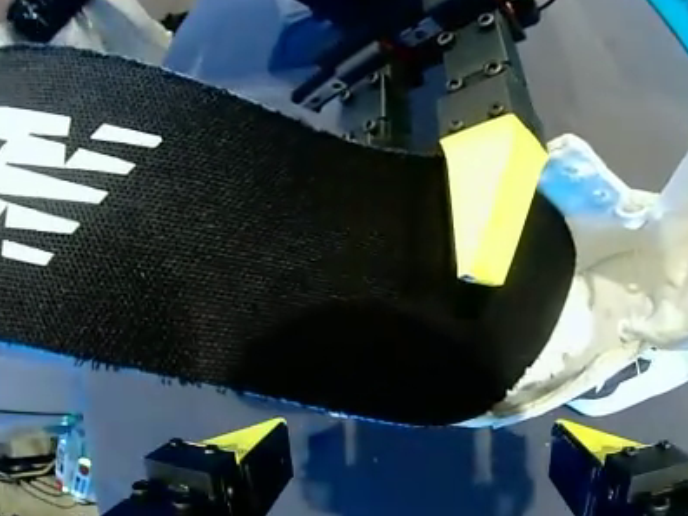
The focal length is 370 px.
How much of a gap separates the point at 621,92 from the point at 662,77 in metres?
0.08

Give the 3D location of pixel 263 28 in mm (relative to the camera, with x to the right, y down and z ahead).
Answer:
(-102, -252, 343)

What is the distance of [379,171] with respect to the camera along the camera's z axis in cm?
8.1

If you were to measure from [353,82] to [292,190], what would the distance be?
0.272 feet

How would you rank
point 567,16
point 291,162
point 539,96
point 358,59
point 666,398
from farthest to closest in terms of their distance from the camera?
point 567,16
point 539,96
point 666,398
point 358,59
point 291,162

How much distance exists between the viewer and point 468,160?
8.1 centimetres

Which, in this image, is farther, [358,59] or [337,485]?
[337,485]

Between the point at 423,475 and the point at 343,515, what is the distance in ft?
0.18

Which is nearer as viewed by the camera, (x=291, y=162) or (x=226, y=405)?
(x=291, y=162)

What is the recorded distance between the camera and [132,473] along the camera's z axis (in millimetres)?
212

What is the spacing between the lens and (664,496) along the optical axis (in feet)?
0.15

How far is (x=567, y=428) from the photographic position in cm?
9.7

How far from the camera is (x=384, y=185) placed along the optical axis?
0.268 feet

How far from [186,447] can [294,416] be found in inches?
5.40

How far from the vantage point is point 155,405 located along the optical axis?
22.5 cm

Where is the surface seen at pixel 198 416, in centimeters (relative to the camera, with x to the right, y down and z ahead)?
(-10.2, 10.1, 21.6)

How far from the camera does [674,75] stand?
9.18 inches

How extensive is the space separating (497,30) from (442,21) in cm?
1.9

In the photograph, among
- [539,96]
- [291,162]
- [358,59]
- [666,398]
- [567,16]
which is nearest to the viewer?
[291,162]

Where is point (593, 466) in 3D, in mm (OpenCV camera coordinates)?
(67, 58, 72)

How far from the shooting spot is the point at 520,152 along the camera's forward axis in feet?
0.25

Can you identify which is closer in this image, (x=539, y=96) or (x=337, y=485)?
(x=337, y=485)

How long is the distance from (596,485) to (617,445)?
0.02 m
